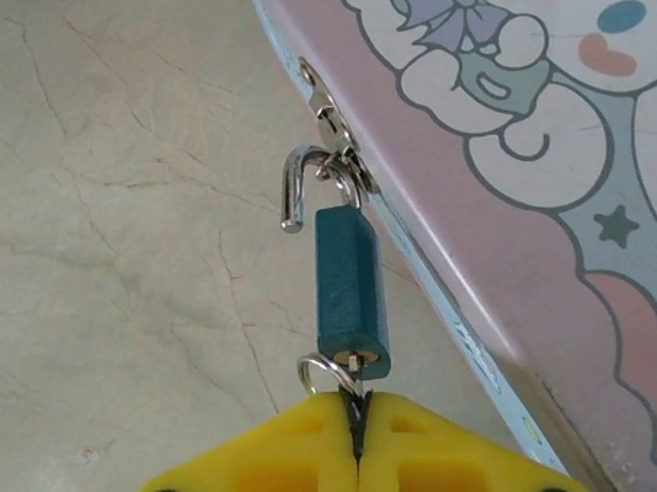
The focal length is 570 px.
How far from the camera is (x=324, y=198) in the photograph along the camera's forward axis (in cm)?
17.2

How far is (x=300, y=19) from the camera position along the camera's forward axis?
0.104 metres

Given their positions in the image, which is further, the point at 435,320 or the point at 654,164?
the point at 435,320

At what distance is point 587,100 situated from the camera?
0.285 ft

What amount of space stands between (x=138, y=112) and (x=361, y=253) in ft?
0.410

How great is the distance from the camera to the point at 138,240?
180 mm

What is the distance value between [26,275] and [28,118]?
0.061 metres

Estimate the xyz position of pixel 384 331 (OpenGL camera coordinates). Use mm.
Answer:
(10, -15, -104)

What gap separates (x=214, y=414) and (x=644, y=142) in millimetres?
124

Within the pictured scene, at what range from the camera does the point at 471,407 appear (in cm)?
14.5

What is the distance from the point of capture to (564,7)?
9.2 cm

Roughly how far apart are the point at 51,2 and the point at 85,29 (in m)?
0.024

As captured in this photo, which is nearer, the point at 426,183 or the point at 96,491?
the point at 426,183

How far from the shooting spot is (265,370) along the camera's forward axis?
15.9 cm

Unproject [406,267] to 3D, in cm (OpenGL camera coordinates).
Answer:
(2.2, -0.6, -16.0)

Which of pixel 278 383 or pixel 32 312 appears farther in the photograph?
pixel 32 312

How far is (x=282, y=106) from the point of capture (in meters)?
0.187

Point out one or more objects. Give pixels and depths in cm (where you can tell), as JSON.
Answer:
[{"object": "pale blue cartoon tin", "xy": [589, 82], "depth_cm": 8.8}, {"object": "padlock", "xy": [351, 292], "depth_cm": 10.2}, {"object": "key", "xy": [356, 391]}]
